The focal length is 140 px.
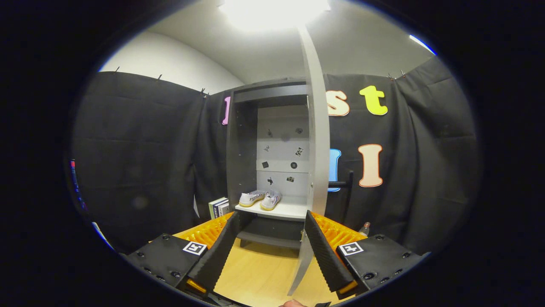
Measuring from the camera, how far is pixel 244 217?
26.40 inches

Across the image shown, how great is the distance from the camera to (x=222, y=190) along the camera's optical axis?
1073 mm

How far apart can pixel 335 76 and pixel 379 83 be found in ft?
1.22

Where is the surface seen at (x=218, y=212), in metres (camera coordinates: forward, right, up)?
(0.690, -0.328, -0.351)

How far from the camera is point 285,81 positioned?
52.1 centimetres

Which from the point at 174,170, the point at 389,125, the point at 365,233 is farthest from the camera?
the point at 174,170

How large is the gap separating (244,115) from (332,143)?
555mm

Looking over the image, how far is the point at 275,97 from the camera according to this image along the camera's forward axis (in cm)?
57.3

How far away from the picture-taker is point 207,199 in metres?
1.11

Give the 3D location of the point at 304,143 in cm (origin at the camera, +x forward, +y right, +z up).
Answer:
(77.9, 15.8, 10.1)

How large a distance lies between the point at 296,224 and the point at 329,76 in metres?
1.22

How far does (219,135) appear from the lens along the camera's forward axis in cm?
109.7

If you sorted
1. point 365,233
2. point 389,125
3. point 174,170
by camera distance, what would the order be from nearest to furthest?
point 365,233, point 389,125, point 174,170

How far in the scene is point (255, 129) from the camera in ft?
2.73

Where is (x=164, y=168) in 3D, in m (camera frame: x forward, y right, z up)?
(0.861, -0.898, -0.085)

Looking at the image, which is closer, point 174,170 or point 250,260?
point 250,260

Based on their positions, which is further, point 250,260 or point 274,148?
point 274,148

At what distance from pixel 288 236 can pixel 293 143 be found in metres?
0.58

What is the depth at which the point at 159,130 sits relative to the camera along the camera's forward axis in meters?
0.80

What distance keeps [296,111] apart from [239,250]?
96.9 centimetres

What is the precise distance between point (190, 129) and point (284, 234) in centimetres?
122.2

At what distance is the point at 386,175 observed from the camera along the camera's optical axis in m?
0.68

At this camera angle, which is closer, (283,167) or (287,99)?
(287,99)
